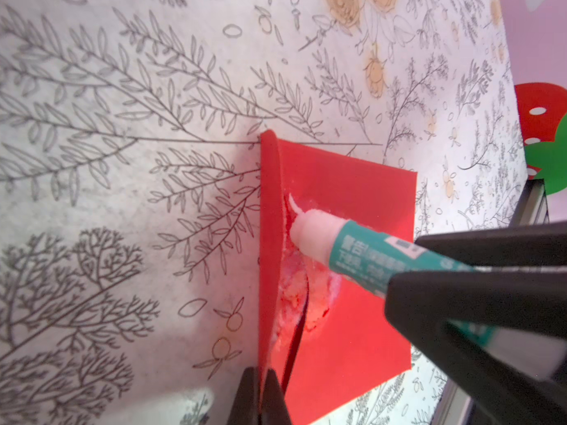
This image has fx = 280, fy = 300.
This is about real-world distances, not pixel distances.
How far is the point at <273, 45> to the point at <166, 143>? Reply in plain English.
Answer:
Between the point at <273, 45> and the point at <166, 143>, the distance is 57 mm.
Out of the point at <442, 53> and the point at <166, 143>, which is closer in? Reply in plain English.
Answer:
Between the point at <442, 53> and the point at <166, 143>, the lens is nearest to the point at <166, 143>.
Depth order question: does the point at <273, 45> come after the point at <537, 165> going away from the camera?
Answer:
Nope.
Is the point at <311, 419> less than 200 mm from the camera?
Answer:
Yep.
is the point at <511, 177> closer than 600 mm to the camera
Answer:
Yep.
